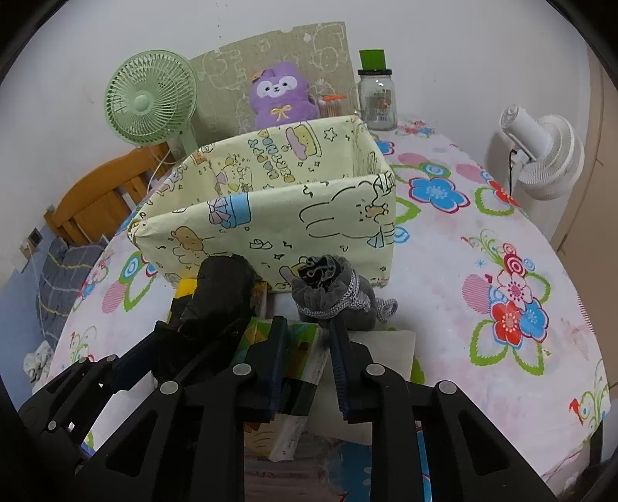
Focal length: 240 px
the grey sock ball seen at (331,293) z distance from camera ... 13.2 cm
the point at (444,270) depth (from camera) ... 18.1 cm
the point at (486,161) depth value ... 56.9 cm
distance the point at (486,161) to the grey sock ball seen at (331,293) ... 81.4 cm
the point at (219,212) z-depth ... 13.1 cm
range to the point at (386,174) ... 11.6 cm
the point at (415,314) depth (from camera) ... 16.3 cm
nearer of the point at (460,238) and the point at (181,235) ... The point at (181,235)
